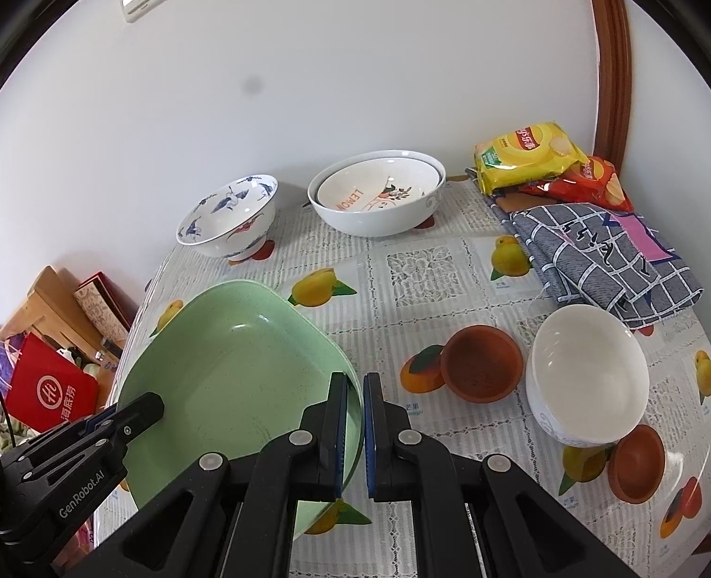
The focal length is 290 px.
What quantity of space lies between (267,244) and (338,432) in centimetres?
41.1

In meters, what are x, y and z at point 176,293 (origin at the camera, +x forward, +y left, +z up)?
(0.421, 0.303, -0.003)

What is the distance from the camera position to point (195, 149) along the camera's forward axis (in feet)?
1.39

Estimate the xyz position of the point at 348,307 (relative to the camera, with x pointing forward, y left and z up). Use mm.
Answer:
(324, 8, -20)

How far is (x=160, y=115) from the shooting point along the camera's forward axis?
36.1 centimetres

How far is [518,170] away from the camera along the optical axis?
1.151 ft

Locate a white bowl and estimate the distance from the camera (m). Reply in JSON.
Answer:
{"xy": [588, 373], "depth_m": 0.196}

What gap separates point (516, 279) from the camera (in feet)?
0.99

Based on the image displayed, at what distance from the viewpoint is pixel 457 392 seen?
20.8cm

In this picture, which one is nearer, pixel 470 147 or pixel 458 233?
pixel 458 233

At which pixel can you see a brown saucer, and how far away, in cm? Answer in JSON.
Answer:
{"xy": [482, 364], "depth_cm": 23.7}

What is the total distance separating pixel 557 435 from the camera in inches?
5.88

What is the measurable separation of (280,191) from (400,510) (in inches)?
20.28

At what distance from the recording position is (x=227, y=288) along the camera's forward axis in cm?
16.1

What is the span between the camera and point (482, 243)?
0.34 m

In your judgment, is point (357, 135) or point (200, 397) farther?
point (357, 135)

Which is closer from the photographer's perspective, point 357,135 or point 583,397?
point 583,397

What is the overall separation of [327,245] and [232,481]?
0.37 metres

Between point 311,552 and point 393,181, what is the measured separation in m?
0.50
